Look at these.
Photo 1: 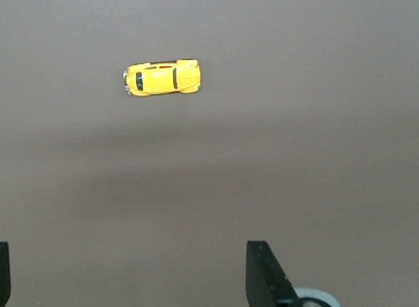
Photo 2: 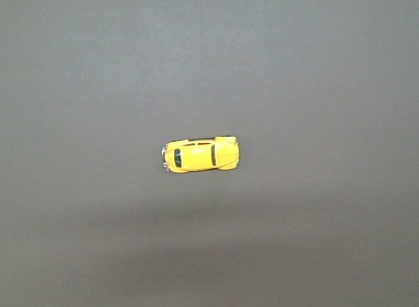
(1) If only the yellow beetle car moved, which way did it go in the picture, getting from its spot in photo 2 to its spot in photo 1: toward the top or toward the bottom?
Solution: toward the top
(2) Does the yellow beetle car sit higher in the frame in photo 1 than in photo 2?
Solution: yes
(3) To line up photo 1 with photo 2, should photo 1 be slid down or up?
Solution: down
